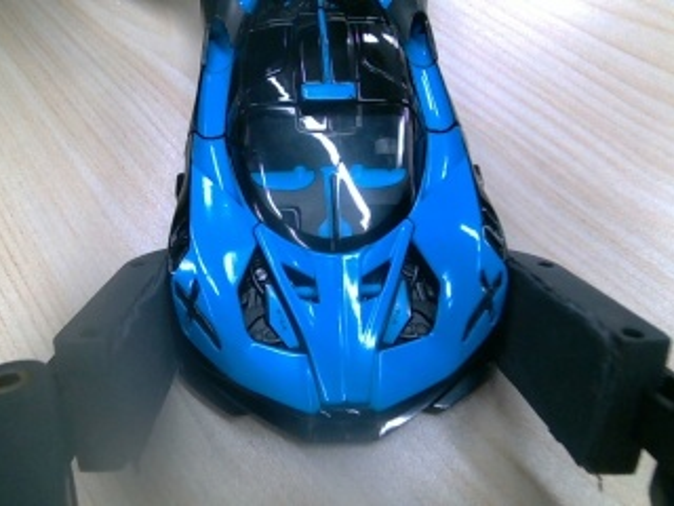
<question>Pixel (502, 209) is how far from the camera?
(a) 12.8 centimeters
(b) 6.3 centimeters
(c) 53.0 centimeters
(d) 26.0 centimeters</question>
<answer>a</answer>
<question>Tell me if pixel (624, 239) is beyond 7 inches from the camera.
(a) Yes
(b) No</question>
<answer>b</answer>
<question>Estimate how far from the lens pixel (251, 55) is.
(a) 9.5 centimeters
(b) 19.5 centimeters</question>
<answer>a</answer>
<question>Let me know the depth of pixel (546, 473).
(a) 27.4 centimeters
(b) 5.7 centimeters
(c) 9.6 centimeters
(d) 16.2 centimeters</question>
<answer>c</answer>
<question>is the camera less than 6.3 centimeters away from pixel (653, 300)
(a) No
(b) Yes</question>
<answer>a</answer>
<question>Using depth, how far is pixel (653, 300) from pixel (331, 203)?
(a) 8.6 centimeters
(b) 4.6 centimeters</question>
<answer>a</answer>
